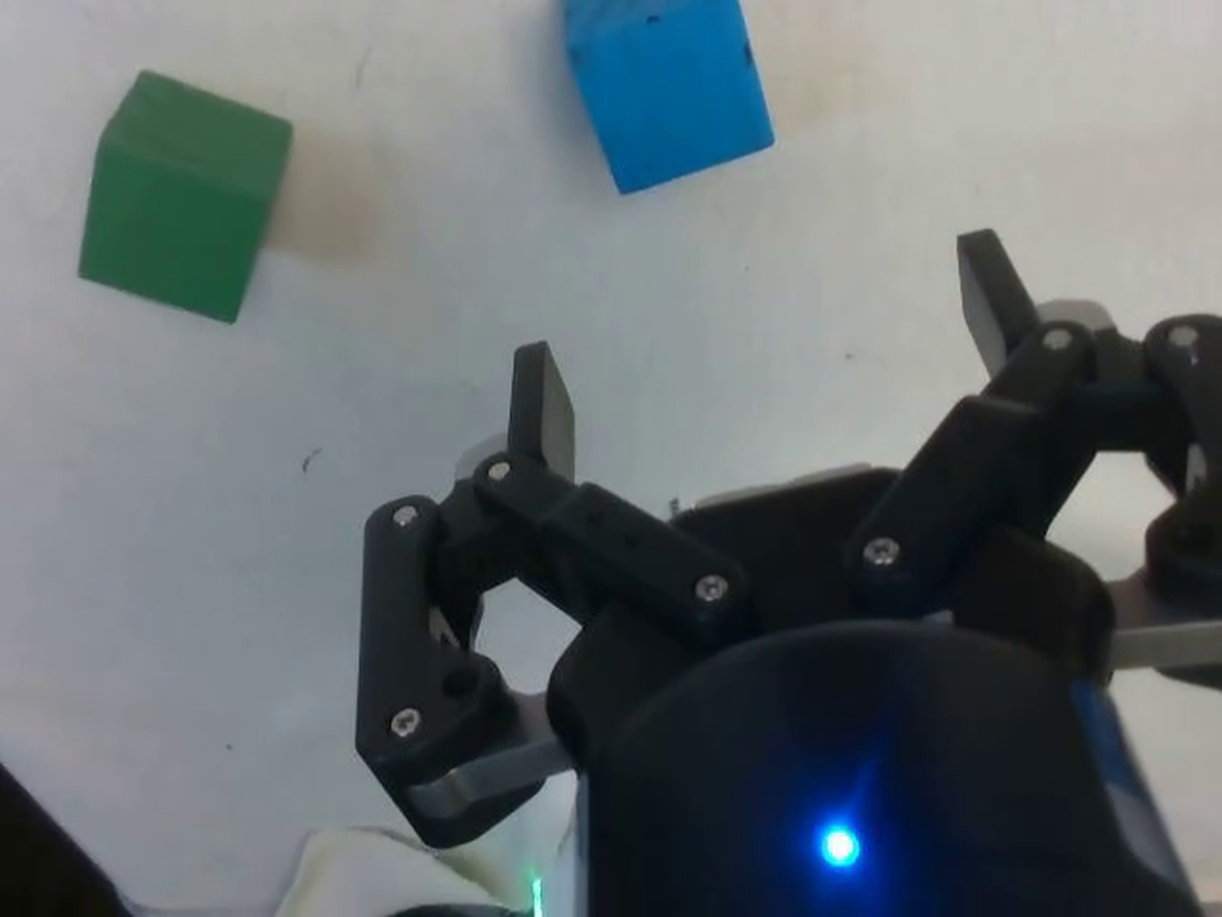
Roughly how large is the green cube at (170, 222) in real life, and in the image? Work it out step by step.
Physical size ≈ 6.8 cm
Opposite edges: (147, 296), (212, 95)
Size in pixels = sqrt((212 - 147)^2 + (296 - 95)^2) = 211 px
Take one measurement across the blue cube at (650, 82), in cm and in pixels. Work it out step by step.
Physical size ≈ 4.9 cm
Opposite edges: (584, 100), (752, 57)
Size in pixels = sqrt((752 - 584)^2 + (100 - 57)^2) = 173 px
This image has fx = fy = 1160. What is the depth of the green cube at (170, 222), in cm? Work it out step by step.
Depth = focal length * physical size / size in pixels = 1160 * 6.8 / 211 = 37.4 cm
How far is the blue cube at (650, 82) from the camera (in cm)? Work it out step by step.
Depth = focal length * physical size / size in pixels = 1160 * 4.9 / 173 = 32.9 cm
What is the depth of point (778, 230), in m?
0.420
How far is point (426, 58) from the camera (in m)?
0.374
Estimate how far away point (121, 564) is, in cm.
52.6
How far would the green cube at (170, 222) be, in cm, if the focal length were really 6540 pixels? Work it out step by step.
Depth = focal length * physical size / size in pixels = 6540 * 6.8 / 211 = 210.8 cm
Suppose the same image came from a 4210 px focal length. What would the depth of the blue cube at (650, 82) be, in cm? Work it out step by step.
Depth = focal length * physical size / size in pixels = 4210 * 4.9 / 173 = 119.2 cm
